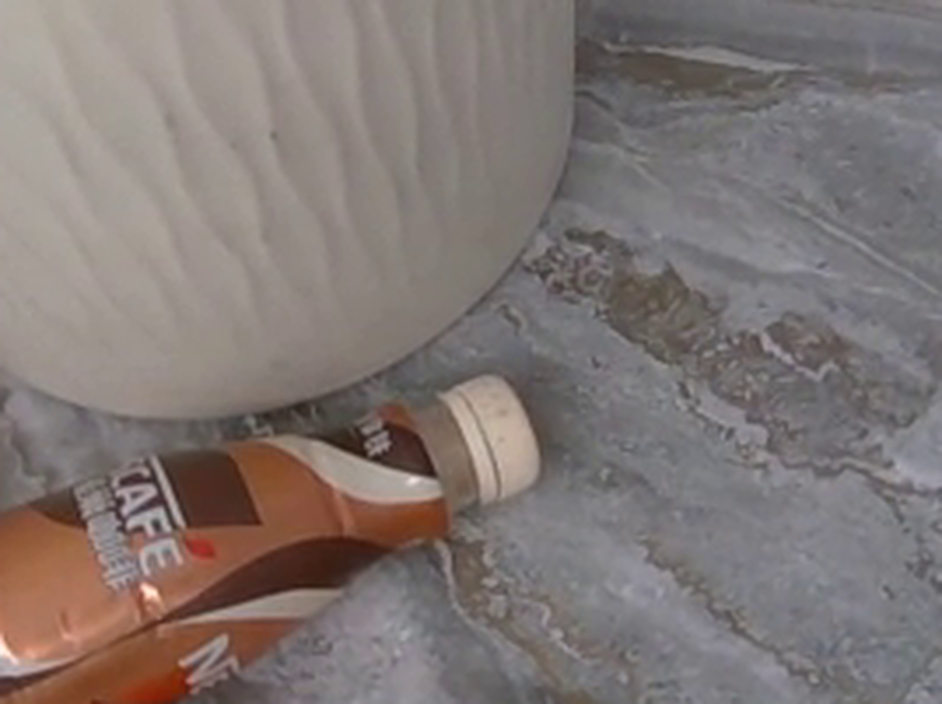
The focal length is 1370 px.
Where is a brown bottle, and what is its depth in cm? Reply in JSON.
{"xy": [61, 618], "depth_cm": 30.4}
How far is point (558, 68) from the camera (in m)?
0.394
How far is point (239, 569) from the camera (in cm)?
31.7
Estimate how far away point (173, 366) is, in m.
0.362
